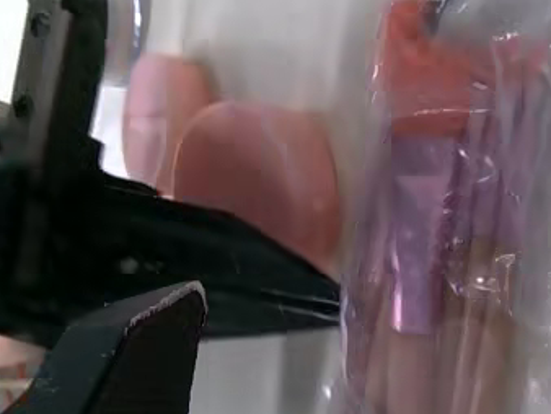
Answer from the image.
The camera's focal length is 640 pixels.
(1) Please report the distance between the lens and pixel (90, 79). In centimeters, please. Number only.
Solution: 16.1
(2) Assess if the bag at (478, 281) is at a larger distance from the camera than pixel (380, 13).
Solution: No
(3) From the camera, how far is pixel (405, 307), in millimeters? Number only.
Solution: 129
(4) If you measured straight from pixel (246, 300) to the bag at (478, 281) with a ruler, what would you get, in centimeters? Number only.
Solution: 5.4
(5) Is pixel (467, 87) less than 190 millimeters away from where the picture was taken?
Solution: Yes
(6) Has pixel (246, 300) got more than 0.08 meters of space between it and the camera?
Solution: Yes
